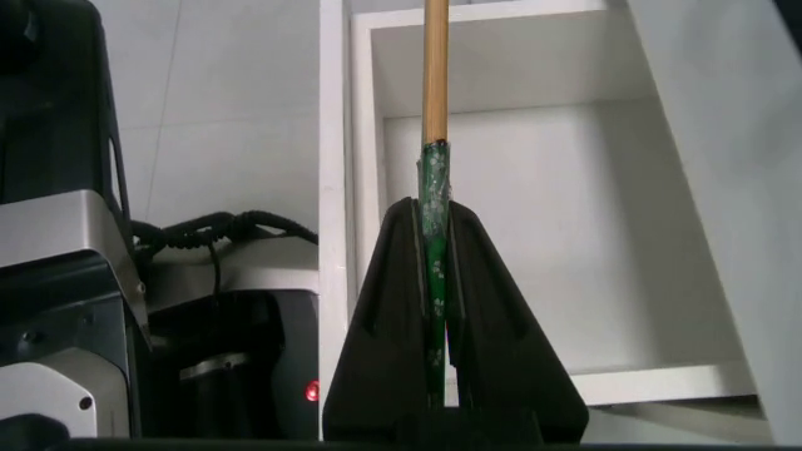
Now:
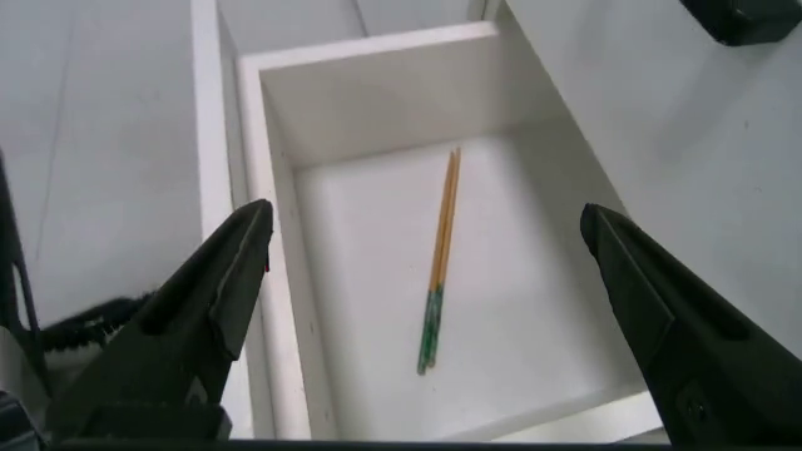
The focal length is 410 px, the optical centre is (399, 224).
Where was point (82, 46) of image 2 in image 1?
out of view
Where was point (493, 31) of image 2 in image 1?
[602, 7]
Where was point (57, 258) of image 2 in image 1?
[168, 168]
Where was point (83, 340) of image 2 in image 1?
[196, 243]
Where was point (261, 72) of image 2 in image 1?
[372, 30]
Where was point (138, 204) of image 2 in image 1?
[236, 128]
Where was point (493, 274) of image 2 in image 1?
[556, 243]
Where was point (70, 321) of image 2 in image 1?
[185, 225]
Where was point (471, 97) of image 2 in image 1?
[566, 69]
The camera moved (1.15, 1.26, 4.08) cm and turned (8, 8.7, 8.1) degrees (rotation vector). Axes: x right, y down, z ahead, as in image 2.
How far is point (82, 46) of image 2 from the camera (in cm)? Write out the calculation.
Match in image 1: out of view, so can't triangulate
Depth ≈ 107.3 cm
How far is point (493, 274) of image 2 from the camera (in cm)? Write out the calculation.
Match in image 1: (556, 243)
Lens distortion: small
Corrected for the turn = (556, 243) rotated by (-8, -8.7, -8.1) degrees = (495, 281)
Shift in y = 281 − 274 = 7 px, too small to triangulate
Depth ≈ 41.2 cm
